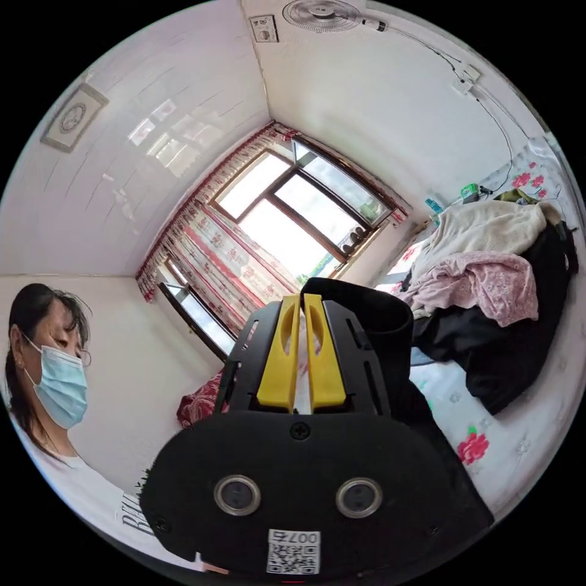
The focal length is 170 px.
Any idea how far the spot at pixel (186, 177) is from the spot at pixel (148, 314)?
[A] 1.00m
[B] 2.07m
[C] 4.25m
[B]
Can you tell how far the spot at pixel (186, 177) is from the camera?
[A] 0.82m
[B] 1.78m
[B]
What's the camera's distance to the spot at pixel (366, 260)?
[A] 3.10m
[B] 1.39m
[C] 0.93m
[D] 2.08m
[D]
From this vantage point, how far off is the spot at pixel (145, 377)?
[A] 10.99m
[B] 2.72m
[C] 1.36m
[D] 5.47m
[C]
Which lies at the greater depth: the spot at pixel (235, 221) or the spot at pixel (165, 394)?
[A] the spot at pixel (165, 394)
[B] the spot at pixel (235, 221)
[B]
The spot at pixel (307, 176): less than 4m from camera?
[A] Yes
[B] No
[A]
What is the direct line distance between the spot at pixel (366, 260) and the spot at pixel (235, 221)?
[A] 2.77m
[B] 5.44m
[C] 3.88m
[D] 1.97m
[D]
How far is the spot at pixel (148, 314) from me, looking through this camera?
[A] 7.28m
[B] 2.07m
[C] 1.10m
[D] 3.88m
[B]
